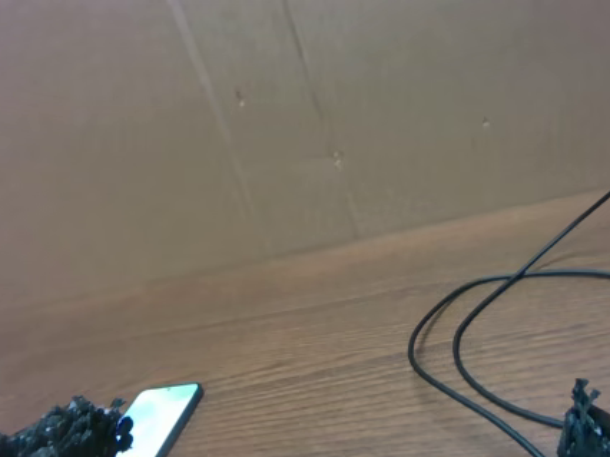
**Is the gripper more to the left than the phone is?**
No.

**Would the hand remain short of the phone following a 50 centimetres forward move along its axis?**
No.

